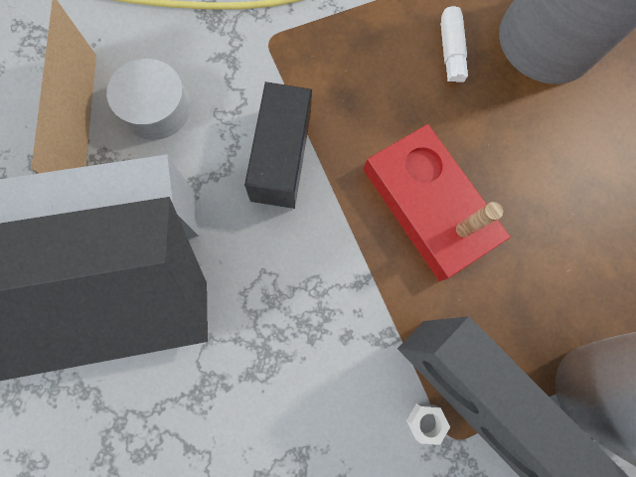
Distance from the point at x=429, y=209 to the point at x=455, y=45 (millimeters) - 121 millimeters
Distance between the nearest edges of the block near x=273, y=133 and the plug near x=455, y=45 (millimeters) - 99 millimeters
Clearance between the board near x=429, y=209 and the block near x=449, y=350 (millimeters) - 27 millimeters
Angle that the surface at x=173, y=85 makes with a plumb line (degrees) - 90 degrees
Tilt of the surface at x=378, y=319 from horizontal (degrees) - 0 degrees
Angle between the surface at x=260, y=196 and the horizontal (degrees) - 90 degrees
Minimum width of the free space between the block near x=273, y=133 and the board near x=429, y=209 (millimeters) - 40 millimeters
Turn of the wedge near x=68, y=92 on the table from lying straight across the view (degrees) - 88 degrees
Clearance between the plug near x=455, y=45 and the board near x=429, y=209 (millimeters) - 44 millimeters
